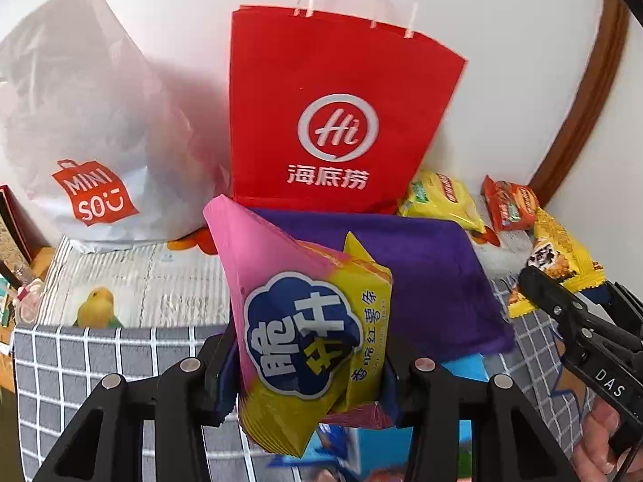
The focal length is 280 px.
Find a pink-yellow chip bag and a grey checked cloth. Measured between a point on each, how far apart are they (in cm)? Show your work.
Pink-yellow chip bag: pixel (310, 307), depth ≈ 7.4 cm
Grey checked cloth: pixel (143, 350), depth ≈ 23.2 cm
Offset in the image plane ≈ 19.2 cm
Depth offset = 23.2 − 7.4 = 15.8 cm
Total distance = √(offset in the image plane² + depth offset²) = √(19.2² + 15.8²) = 24.9 cm
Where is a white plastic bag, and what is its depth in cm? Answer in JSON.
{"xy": [98, 143], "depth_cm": 18.0}
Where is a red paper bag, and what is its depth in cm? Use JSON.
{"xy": [337, 102], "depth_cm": 24.6}
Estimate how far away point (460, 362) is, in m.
0.222
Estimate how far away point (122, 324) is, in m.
0.251
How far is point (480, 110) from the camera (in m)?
0.377
